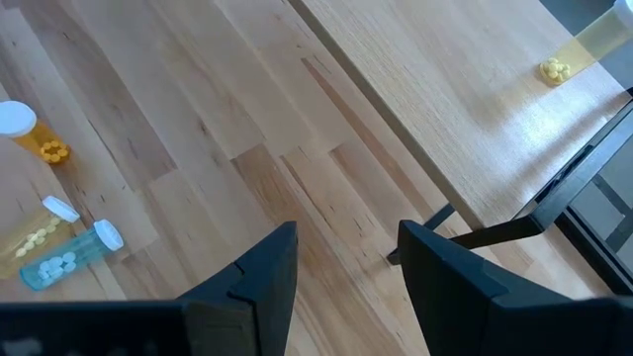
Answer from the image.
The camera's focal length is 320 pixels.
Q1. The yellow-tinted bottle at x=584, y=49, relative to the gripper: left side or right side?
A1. Right

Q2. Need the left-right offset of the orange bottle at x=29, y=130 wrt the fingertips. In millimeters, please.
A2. Left: 225 mm

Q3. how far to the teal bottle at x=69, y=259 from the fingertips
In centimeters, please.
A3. 26.0 cm

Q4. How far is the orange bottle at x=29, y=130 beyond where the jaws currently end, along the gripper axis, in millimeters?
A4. 132 mm

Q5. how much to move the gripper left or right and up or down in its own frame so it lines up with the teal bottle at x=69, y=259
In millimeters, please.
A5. Left: 213 mm, down: 93 mm

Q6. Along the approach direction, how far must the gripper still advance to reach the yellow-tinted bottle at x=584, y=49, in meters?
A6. 0.141 m

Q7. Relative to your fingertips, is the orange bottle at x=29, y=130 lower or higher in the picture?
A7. Higher

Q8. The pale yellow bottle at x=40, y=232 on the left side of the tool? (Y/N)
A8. Y

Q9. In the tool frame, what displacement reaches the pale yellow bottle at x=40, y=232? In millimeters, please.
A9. Left: 242 mm, down: 76 mm, forward: 130 mm

